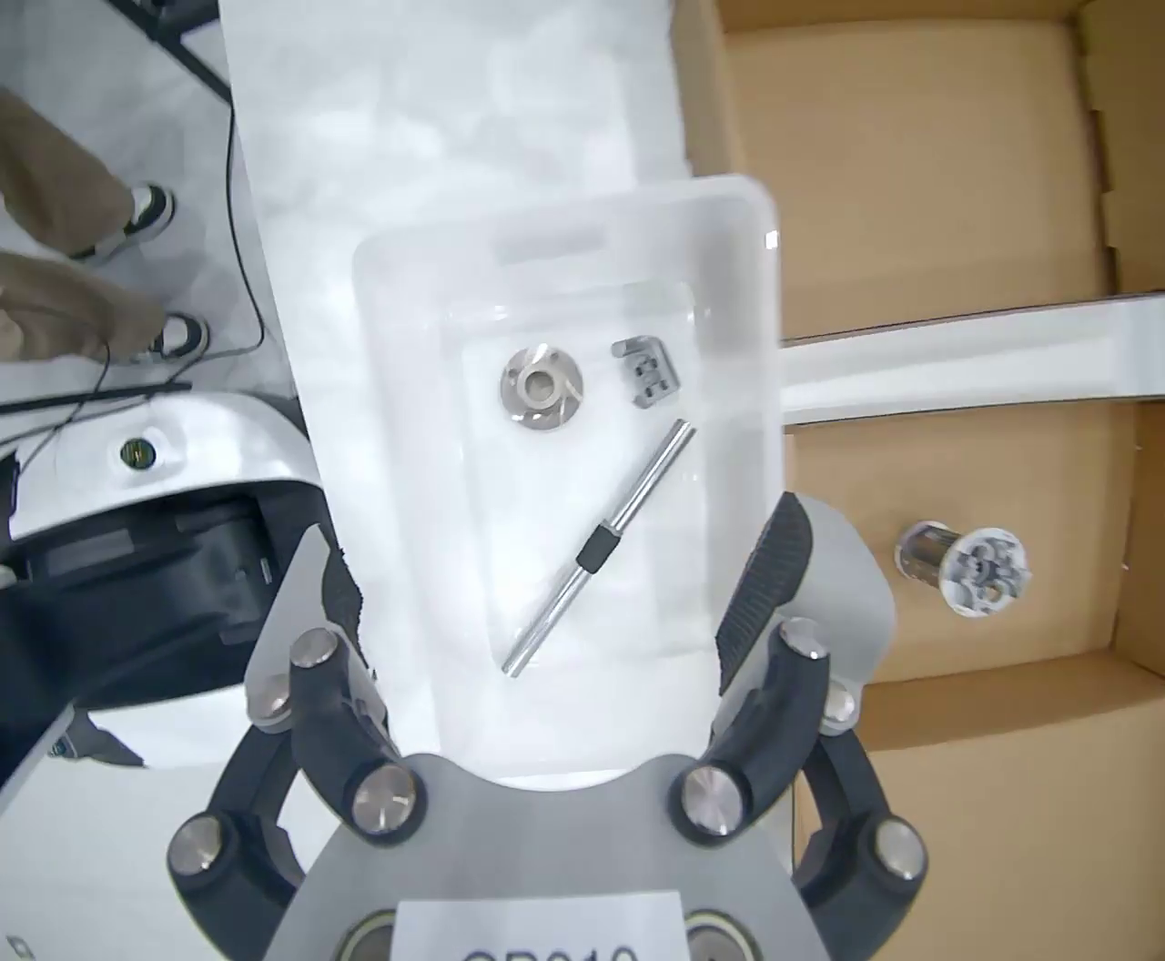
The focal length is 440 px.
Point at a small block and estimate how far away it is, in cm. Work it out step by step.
Location: (647, 372)
Opposite edges: (632, 337), (661, 399)
Span in the image = sqrt((661 - 632)^2 + (399 - 337)^2) = 68 px
Real span ≈ 4.7 cm
Distance from the camera = focal length * real span / span in the image = 440 * 4.7 / 68 = 30.4 cm
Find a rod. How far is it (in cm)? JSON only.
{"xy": [637, 497], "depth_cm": 31.4}
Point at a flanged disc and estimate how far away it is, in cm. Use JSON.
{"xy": [541, 387], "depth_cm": 30.4}
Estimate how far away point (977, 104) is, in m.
0.262
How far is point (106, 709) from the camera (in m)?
0.595
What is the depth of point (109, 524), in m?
0.625
